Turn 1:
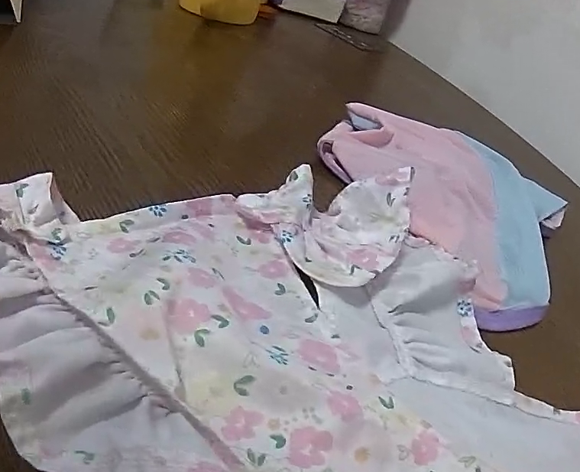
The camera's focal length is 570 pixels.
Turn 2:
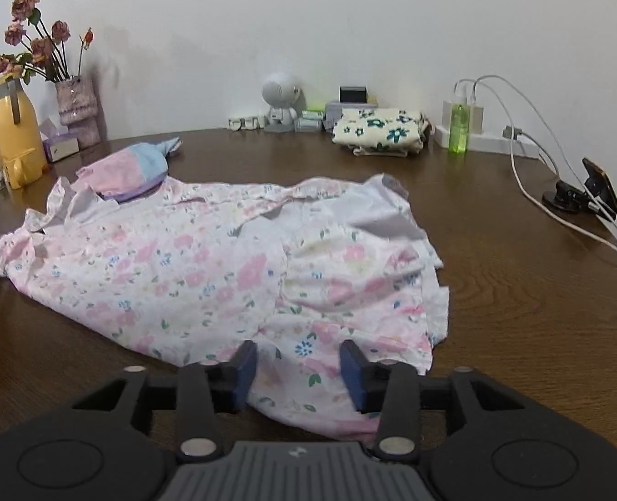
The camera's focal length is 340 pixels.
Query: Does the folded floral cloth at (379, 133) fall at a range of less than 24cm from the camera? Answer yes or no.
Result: No
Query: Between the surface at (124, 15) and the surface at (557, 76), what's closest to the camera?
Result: The surface at (557, 76)
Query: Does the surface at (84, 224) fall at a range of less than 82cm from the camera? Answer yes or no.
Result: Yes
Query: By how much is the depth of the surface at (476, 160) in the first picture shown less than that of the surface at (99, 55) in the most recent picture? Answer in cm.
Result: 34cm
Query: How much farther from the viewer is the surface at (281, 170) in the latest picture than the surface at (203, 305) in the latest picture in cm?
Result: Approx. 25cm
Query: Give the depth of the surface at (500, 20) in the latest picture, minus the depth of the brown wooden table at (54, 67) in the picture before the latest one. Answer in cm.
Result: 9cm
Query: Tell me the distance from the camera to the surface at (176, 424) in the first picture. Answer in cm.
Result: Approx. 16cm
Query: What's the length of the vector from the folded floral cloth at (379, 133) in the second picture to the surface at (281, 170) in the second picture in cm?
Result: Approx. 16cm
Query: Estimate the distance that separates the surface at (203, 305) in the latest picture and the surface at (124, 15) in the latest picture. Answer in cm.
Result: Approx. 99cm
